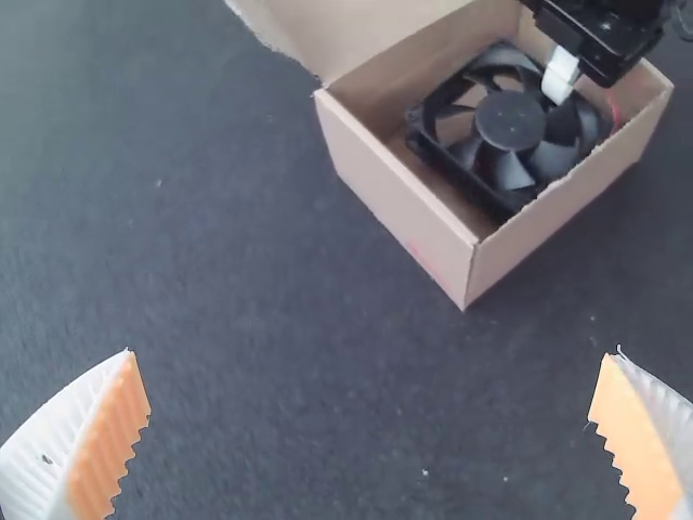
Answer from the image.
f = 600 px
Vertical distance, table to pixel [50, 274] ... 0.0cm
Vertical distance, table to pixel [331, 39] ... 9.9cm
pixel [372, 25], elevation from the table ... 9.5cm
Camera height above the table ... 34.0cm
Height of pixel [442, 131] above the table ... 3.2cm
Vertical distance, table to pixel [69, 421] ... 24.4cm
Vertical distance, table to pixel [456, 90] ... 4.5cm
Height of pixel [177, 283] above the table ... 0.0cm
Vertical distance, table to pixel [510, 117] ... 7.0cm
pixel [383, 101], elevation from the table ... 4.0cm
